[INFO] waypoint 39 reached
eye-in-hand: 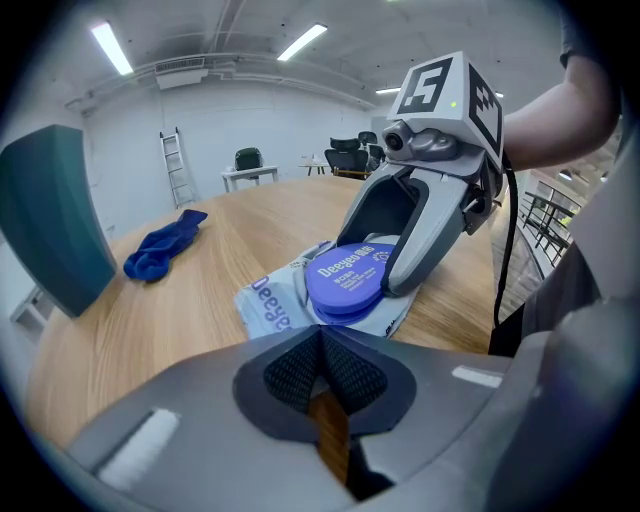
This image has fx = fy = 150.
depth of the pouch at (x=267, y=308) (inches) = 4.2
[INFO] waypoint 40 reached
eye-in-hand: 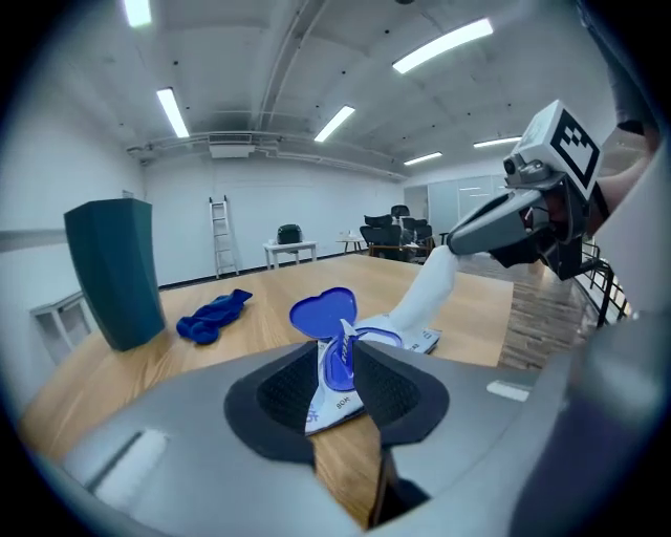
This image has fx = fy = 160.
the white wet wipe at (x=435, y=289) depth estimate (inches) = 5.9
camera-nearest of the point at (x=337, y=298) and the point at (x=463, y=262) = point at (x=463, y=262)
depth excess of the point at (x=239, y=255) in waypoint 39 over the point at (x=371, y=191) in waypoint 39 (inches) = 1.7
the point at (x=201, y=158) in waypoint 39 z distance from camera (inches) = 96.4
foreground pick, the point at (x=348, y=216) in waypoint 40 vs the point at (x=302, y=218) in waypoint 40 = point at (x=302, y=218) in waypoint 40
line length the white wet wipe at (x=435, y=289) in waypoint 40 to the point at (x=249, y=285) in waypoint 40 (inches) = 22.3
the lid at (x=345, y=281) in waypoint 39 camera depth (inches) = 4.5
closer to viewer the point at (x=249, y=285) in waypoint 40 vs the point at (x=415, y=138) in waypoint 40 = point at (x=249, y=285) in waypoint 40
